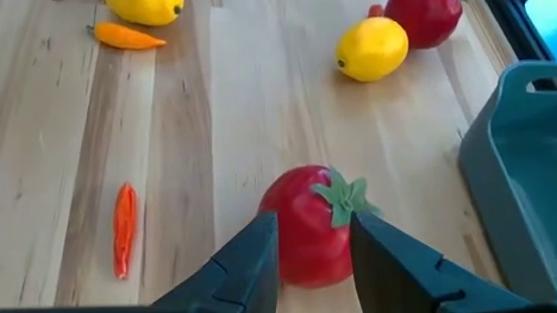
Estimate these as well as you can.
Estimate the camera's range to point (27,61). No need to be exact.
Around 11 inches.
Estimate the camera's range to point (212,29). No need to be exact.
Around 14 inches.
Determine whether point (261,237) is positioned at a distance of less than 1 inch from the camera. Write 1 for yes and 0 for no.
0
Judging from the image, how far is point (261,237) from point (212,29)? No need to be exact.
Around 12 inches.
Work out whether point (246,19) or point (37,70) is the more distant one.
Point (246,19).
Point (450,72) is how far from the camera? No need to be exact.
Around 15 inches.
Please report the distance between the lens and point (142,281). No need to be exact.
Around 9 inches.
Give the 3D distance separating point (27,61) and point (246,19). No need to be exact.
Around 7 inches.
